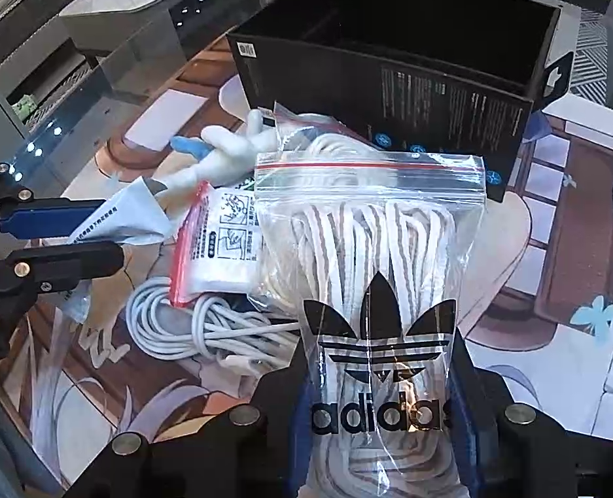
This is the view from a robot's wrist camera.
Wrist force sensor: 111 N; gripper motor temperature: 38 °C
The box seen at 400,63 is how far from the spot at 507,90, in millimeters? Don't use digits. one hundred twenty-eight millimetres
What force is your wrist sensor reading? 111 N
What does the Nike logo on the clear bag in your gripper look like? The clear bag has an Adidas logo, not a Nike one: a black trefoil with the brand name below it.
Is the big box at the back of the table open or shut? Open
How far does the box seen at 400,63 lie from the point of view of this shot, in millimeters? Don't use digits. one hundred sixty-five millimetres
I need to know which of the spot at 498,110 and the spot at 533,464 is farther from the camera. the spot at 498,110
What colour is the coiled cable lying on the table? White
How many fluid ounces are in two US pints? Two US pints contain 32 US fluid ounces.
